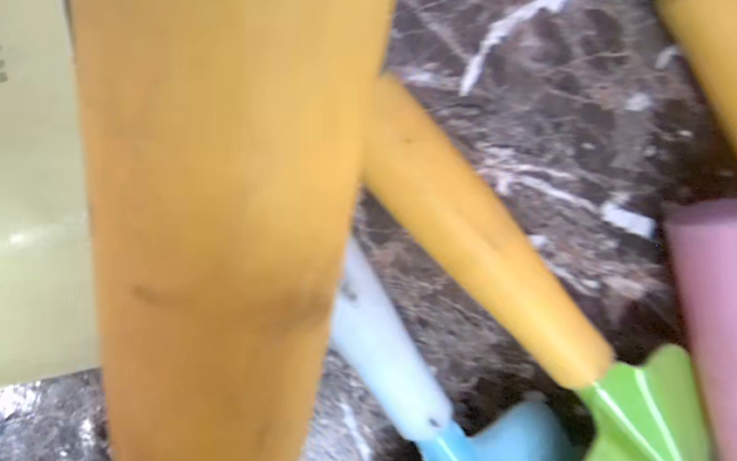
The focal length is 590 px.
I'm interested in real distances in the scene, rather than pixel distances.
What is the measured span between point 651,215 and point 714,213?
0.018 m

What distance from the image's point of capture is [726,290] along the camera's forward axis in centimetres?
20.9

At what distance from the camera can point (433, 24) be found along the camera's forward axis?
0.625ft

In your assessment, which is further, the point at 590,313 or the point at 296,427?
the point at 590,313

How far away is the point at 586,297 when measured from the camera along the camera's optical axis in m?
0.222

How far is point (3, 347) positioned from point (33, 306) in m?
0.014

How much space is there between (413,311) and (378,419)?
1.41 inches

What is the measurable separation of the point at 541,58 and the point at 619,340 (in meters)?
0.092

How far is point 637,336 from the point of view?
0.230m

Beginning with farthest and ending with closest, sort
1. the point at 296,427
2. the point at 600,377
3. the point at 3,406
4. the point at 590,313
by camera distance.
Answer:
the point at 590,313 → the point at 600,377 → the point at 3,406 → the point at 296,427

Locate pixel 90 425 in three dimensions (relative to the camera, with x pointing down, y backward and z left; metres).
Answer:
(0.058, -0.169, 0.087)

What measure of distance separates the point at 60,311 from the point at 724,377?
7.87 inches

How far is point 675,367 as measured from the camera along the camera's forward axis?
0.213 metres

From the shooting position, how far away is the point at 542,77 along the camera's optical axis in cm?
20.5

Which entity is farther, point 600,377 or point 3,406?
point 600,377

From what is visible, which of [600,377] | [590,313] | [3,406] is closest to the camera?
[3,406]

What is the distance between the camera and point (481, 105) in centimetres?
20.0

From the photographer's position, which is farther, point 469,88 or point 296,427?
point 469,88

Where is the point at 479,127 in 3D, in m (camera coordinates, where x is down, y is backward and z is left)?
(-0.030, -0.201, -0.031)

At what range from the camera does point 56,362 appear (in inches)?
6.30

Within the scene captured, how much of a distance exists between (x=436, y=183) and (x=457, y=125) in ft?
0.114

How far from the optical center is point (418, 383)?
182mm

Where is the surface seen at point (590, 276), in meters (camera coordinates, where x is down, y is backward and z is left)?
(0.014, -0.221, -0.067)
